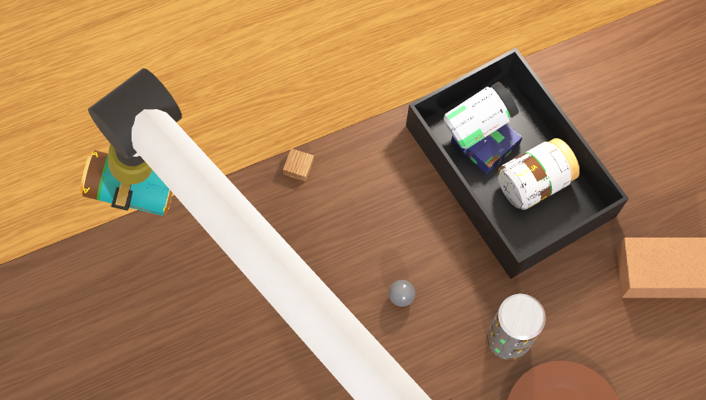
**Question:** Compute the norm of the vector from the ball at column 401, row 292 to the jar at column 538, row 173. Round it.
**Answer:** The Euclidean distance from the ball at column 401, row 292 to the jar at column 538, row 173 measures 1 ft.

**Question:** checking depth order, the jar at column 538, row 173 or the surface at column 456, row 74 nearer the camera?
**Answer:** Of the jar at column 538, row 173 and the surface at column 456, row 74, the one in front from the camera's view is the jar at column 538, row 173.

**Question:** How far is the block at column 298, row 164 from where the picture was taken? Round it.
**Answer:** The block at column 298, row 164 sits 6 ft from the camera.

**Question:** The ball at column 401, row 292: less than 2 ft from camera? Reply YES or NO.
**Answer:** NO

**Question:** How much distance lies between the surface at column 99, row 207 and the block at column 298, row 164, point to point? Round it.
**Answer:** The actual distance between the surface at column 99, row 207 and the block at column 298, row 164 is close to 3 ft.

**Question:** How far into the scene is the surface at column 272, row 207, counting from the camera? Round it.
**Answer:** The surface at column 272, row 207 sits 5 ft from the camera.

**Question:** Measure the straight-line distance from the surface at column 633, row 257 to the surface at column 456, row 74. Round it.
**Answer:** Measured in 3D, the distance from the surface at column 633, row 257 to the surface at column 456, row 74 is 3 ft.

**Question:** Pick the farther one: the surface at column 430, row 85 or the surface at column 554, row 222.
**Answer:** Looking at the surface at column 430, row 85 and the surface at column 554, row 222, the one further back is the surface at column 430, row 85.

